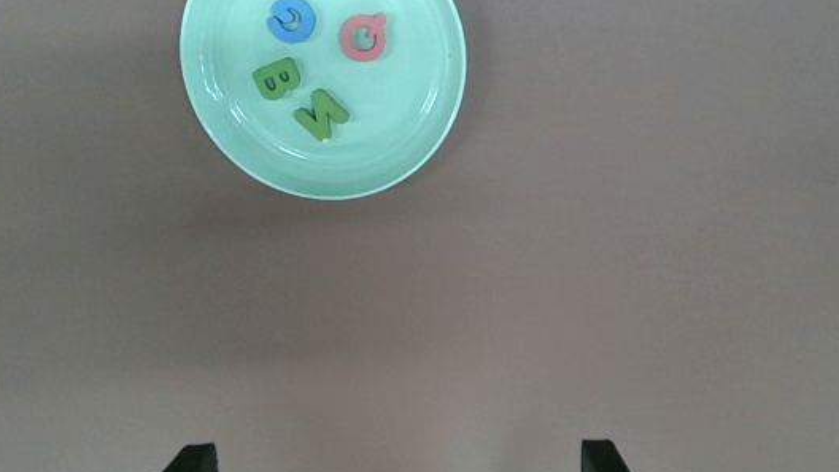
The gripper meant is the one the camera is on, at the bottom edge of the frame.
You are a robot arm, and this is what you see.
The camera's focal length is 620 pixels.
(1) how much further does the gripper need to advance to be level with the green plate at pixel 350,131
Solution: 320 millimeters
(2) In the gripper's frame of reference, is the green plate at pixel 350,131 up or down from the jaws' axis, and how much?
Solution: up by 98 millimeters
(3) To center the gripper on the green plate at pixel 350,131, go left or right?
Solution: left
